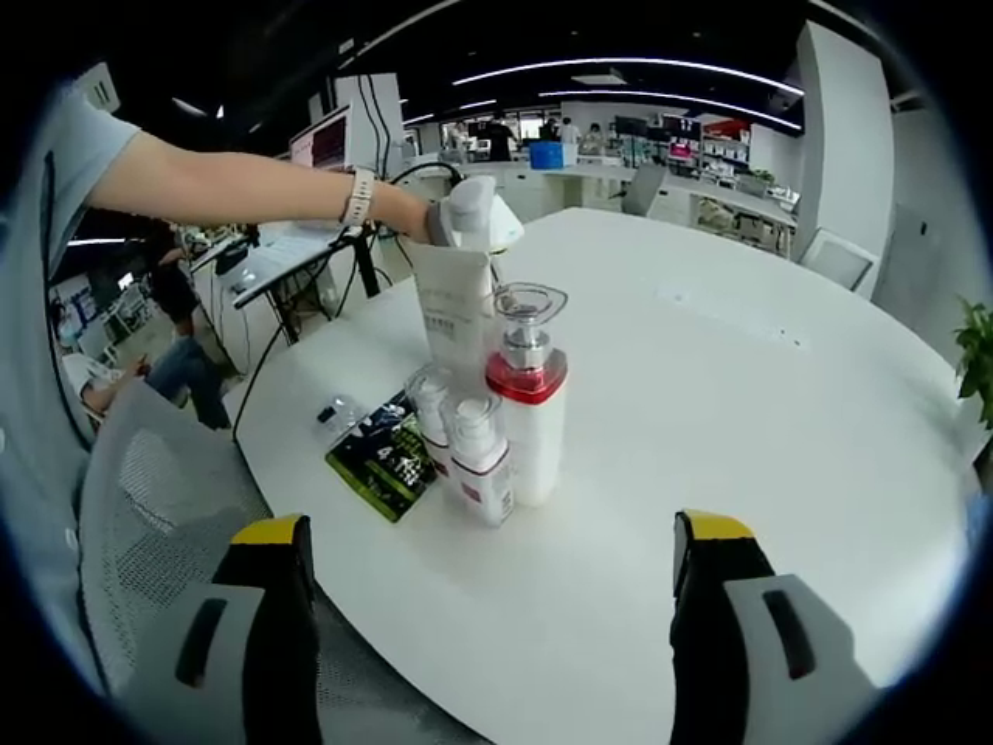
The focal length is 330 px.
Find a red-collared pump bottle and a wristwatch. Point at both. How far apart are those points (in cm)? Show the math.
Red-collared pump bottle: at (529, 368), depth: about 16.2 cm
Wristwatch: at (360, 200), depth: about 25.2 cm
Gap in the image plane: about 20.8 cm
Depth gap = 25.2 - 16.2 = 9.0 cm
Straight-line distance = sqrt(gap in the image plane^2 + depth gap^2) = sqrt(20.8^2 + 9.0^2) = 22.7 cm
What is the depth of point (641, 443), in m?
0.268
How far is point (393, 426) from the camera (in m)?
0.313
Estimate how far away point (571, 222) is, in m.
0.849
